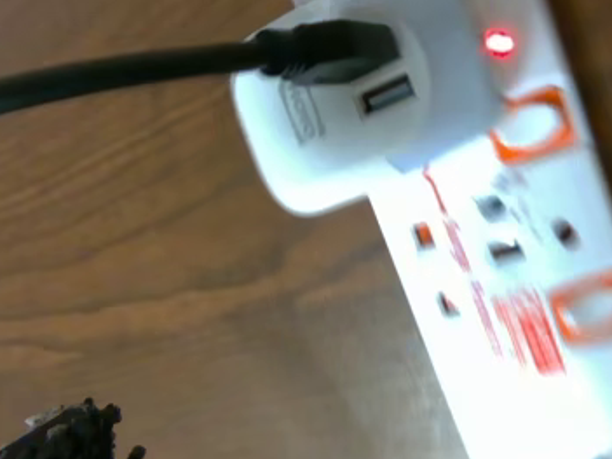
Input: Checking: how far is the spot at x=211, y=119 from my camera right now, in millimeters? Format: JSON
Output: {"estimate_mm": 228}
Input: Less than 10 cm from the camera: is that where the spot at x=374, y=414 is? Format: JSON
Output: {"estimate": false}
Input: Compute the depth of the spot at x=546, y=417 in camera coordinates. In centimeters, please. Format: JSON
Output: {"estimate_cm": 16.5}
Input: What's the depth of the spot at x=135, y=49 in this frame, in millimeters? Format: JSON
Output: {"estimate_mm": 238}
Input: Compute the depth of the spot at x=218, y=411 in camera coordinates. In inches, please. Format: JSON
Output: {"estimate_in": 10.6}
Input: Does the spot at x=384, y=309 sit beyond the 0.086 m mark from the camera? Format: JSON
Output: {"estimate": true}
